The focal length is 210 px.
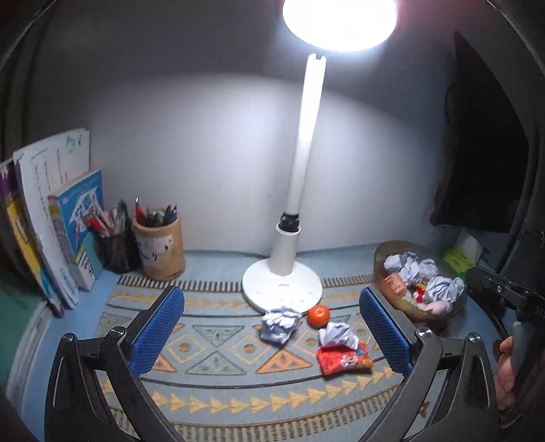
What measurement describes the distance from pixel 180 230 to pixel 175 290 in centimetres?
30.2

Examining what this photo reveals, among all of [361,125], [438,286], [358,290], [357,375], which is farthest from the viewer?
[358,290]

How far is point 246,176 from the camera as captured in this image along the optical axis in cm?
40.1

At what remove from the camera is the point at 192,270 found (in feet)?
1.378

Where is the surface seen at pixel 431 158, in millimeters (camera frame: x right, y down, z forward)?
(446, -190, 430)

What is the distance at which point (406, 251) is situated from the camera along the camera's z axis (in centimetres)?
48.5

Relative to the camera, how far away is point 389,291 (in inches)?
13.27

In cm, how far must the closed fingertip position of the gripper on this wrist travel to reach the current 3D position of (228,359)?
21.5

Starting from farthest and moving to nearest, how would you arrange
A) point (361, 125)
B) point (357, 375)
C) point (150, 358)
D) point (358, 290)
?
point (358, 290)
point (361, 125)
point (357, 375)
point (150, 358)

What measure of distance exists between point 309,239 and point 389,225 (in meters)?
0.241

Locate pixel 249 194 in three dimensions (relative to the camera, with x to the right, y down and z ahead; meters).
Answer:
(-0.043, -0.065, 0.419)

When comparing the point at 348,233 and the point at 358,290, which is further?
the point at 348,233

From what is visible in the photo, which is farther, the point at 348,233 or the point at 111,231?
the point at 348,233

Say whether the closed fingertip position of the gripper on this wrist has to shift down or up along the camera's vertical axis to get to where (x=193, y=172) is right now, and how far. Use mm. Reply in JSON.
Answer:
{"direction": "up", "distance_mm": 140}

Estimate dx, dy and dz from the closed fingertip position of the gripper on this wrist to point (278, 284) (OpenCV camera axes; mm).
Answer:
(15, 78, 266)

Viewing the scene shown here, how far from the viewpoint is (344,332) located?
260 millimetres

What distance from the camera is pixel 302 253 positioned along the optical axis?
50.7 centimetres

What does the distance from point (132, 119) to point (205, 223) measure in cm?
27.5

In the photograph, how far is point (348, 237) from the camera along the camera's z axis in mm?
510

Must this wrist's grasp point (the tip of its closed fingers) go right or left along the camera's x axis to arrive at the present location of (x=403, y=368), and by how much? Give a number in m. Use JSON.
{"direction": "right", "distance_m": 0.052}

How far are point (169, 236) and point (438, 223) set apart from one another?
0.609 meters

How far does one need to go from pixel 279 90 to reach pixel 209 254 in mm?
379

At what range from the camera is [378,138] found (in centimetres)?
39.3

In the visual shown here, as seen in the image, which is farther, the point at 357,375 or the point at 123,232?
the point at 123,232

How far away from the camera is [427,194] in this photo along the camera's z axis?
0.484 m

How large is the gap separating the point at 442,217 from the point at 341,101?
1.226ft

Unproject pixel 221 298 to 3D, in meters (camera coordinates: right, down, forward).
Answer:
(-0.090, 0.133, 0.367)
